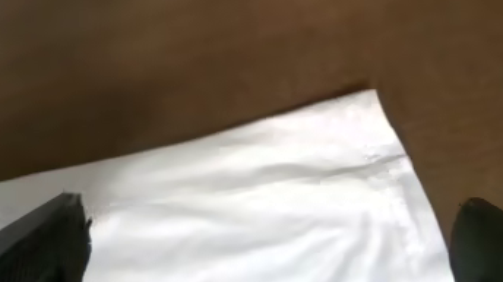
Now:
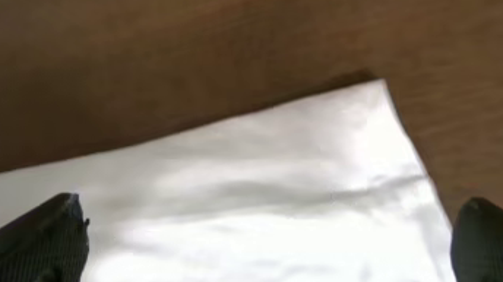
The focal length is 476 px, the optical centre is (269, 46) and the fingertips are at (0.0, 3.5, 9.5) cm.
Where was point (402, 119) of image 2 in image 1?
[388, 116]
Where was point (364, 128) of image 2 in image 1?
[362, 122]
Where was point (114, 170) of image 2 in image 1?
[160, 161]
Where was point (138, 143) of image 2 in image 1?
[185, 140]
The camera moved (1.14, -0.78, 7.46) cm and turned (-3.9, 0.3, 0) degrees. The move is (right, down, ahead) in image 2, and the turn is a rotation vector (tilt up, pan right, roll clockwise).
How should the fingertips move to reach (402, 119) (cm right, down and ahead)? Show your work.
Match in image 1: (388, 116)
Lens distortion: small
With the camera's turn undone = (388, 116) rotated by (3.9, -0.3, 0) degrees = (384, 83)
Parallax in y = 83 - 119 = -36 px
Pixels from centre = 83 - 46 = 37 px
Depth = (focal length * move down - pixels from centre * move ahead) / parallax = (476 * (-0.78) - 37 * 7.46) / (-36) = (-371.28 - 276.02) / (-36) = -647.3 / (-36) = 18.0 cm
Right of the camera = (x - centre x) * depth / focal length = (402 - 269) * 18.0 / 476 = 5.0 cm
Down from the camera = (y - centre y) * depth / focal length = (119 - 46) * 18.0 / 476 = 2.8 cm
From the fingertips = (right, down, depth) - fingertips = (5.0, 2.8, 18.0) - (0.0, 3.5, 9.5) = (5.0, -0.7, 8.5) cm
Would closing now pinch that exact spot? no
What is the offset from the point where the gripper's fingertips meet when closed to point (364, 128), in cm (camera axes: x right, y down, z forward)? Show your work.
Match in image 1: (362, 122)
Lens distortion: small
With the camera's turn undone = (362, 122) rotated by (3.9, -0.3, 0) degrees = (359, 89)
Parallax in y = 89 - 128 = -39 px
Pixels from centre = 89 - 46 = 43 px
Depth = (focal length * move down - pixels from centre * move ahead) / parallax = (476 * (-0.78) - 43 * 7.46) / (-39) = (-371.28 - 320.78) / (-39) = -692.06 / (-39) = 17.7 cm
Right of the camera = (x - centre x) * depth / focal length = (364 - 269) * 17.7 / 476 = 3.5 cm
Down from the camera = (y - centre y) * depth / focal length = (128 - 46) * 17.7 / 476 = 3.0 cm
From the fingertips = (right, down, depth) - fingertips = (3.5, 3.0, 17.7) - (0.0, 3.5, 9.5) = (3.5, -0.5, 8.2) cm
Would closing now pinch that exact spot? no
